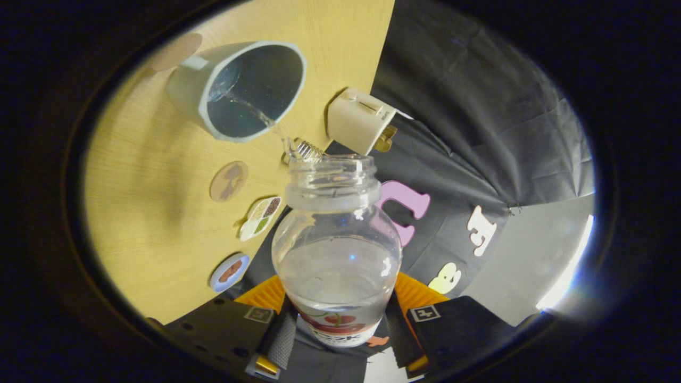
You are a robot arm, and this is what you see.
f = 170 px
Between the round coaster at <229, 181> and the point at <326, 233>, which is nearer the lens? Should be the point at <326, 233>.
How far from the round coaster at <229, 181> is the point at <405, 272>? Roughly 92.9 cm in a straight line.
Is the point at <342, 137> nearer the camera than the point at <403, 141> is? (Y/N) Y
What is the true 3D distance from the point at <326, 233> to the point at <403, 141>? My estimate is 96.1 cm.
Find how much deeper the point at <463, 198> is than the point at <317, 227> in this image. Just about 82.9 cm.
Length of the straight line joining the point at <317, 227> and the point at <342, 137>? It's about 51.0 cm.
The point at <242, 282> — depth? Roughly 70.0 cm.
